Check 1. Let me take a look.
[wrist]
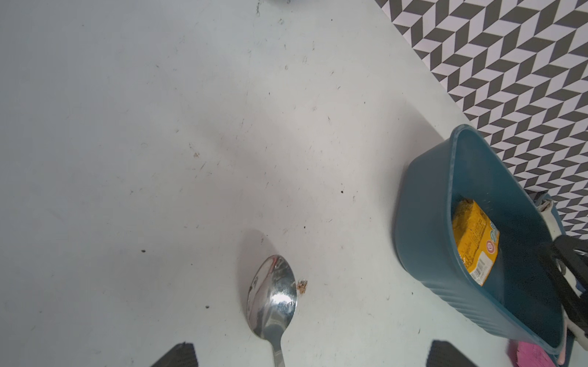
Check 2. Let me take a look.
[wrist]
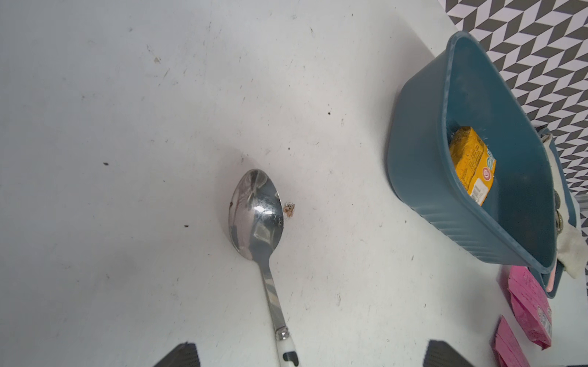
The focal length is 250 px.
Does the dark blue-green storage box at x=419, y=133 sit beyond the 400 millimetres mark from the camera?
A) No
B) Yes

A)

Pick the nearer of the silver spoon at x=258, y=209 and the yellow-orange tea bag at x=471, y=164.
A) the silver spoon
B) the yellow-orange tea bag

A)

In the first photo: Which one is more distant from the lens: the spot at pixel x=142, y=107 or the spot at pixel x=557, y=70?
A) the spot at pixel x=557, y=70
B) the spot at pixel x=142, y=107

A)

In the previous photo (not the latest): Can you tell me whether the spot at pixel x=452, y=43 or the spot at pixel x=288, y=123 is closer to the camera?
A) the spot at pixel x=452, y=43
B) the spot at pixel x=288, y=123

B)

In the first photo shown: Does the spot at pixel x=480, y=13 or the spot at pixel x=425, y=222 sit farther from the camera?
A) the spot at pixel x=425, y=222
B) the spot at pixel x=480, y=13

B)

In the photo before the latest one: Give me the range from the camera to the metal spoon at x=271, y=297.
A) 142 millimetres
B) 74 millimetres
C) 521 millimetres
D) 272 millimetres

A)

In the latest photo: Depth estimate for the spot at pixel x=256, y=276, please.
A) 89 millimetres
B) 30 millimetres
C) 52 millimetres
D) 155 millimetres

D)

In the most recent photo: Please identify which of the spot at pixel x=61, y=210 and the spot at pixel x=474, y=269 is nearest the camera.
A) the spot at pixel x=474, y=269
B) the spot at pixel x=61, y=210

B)

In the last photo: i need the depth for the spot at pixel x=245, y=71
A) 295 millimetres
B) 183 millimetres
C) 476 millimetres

B)

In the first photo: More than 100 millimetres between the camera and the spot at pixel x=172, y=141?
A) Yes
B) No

A)

